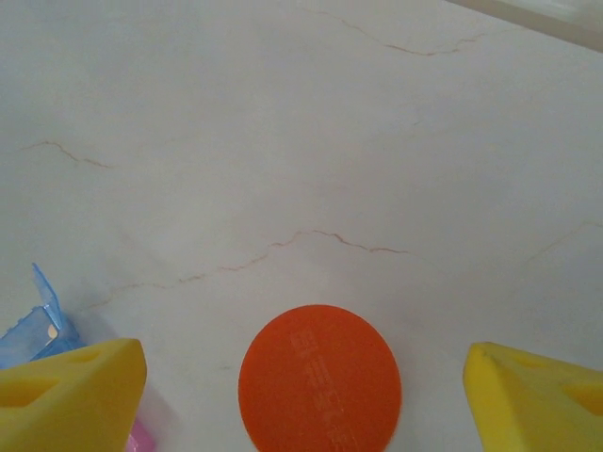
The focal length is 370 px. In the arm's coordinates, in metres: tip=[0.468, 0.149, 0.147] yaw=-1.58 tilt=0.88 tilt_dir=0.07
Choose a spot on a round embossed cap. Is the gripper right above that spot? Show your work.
Round embossed cap: at (321, 386)
Spot straight below the gripper: (311, 363)
Error right in the picture ≈ 0.003 m
Error up in the picture ≈ -0.007 m
Picture right, in the arm's axes = (cos(yaw), sin(yaw)) = (cos(-1.58), sin(-1.58)) = (-0.009, -1.000)
Picture up, in the arm's axes = (-sin(yaw), cos(yaw)) = (1.000, -0.009)
Move = error right · picture right + error up · picture up = 0.003 · (-0.009, -1.000) + (-0.007) · (1.000, -0.009) = (-0.007, -0.003) m
New position = tip + move = (0.468, 0.149) + (-0.007, -0.003) = (0.461, 0.146) m
Length of the move = √((-0.007)² + (-0.003)²) = 0.008 m
Lined up (within 0.02 m)? 0.008 < 0.02, so yes
